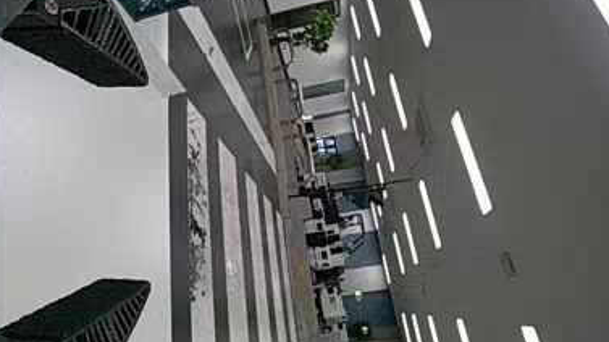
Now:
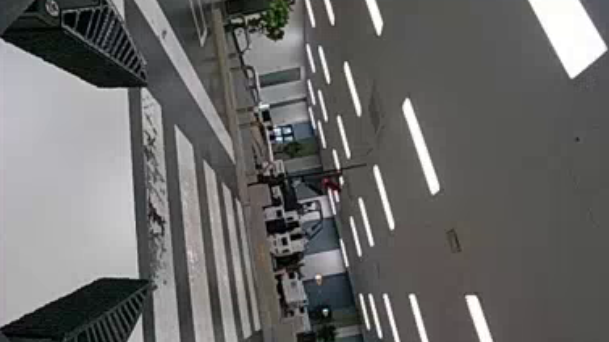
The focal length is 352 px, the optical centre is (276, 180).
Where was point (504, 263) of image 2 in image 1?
[567, 295]
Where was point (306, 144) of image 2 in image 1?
[349, 156]
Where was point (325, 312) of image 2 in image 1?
[364, 329]
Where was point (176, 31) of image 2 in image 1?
[223, 47]
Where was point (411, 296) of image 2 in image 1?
[458, 320]
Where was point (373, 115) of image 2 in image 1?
[420, 128]
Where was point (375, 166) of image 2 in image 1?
[421, 182]
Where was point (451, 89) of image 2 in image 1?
[506, 103]
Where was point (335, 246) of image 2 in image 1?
[376, 261]
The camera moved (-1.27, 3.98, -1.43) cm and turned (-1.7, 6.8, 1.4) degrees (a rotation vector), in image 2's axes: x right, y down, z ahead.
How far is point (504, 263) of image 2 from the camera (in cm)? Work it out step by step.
In image 1: (567, 295)
Lens distortion: small
With the camera's turn undone = (567, 295) rotated by (1.7, -6.8, -1.4) degrees = (503, 269)
Shift in y = 269 - 263 = 6 px, too small to triangulate
Depth ≈ 301.0 cm
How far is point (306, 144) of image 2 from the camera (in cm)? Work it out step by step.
In image 1: (349, 156)
Lens distortion: small
With the camera's turn undone = (349, 156) rotated by (1.7, -6.8, -1.4) degrees = (306, 145)
Shift in y = 145 - 144 = 1 px, too small to triangulate
Depth ≈ 1370.7 cm
